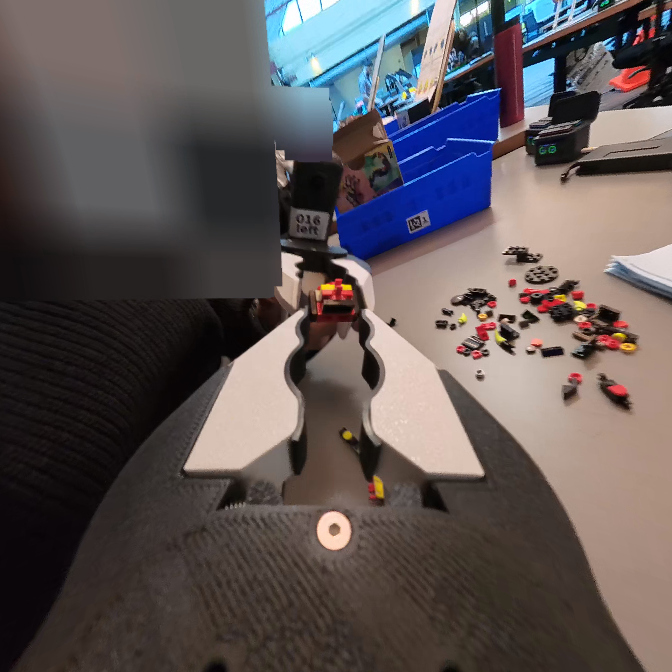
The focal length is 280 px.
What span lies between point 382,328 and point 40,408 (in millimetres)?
167

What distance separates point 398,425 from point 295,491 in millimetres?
220

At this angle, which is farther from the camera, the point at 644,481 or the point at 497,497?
the point at 644,481

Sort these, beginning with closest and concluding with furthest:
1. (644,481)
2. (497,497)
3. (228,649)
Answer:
1. (228,649)
2. (497,497)
3. (644,481)

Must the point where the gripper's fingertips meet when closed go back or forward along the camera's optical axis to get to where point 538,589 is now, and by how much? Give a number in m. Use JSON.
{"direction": "back", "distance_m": 0.109}

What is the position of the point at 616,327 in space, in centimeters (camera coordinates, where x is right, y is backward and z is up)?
(24.0, -24.1, 0.8)

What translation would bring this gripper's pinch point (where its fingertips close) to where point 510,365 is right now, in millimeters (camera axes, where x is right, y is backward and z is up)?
(160, -107, -41)

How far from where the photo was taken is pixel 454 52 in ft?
11.970

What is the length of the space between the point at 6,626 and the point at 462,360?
330 millimetres

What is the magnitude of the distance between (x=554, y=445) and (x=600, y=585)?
0.076m

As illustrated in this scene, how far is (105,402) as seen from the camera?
0.162m

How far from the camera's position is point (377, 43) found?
4707 mm

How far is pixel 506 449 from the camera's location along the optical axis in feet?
0.223

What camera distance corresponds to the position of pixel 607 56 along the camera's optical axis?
2324 mm

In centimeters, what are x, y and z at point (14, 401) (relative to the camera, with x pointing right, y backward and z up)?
(-14.8, -13.0, -3.0)

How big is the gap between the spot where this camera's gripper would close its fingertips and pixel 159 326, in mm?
151

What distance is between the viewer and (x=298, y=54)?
4800 millimetres

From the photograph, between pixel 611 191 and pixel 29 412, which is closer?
pixel 29 412

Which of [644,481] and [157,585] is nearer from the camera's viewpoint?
[157,585]

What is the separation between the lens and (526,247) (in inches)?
14.16

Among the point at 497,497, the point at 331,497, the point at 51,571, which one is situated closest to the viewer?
the point at 497,497

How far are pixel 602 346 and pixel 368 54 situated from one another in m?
6.610

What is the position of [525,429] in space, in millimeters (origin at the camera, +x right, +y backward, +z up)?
(144, -214, -71)

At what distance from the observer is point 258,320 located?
0.336 meters

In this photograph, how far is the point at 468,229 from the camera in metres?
0.492

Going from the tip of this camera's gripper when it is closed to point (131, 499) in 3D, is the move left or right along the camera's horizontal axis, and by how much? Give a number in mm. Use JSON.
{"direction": "left", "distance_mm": 42}

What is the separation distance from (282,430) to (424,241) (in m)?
0.526
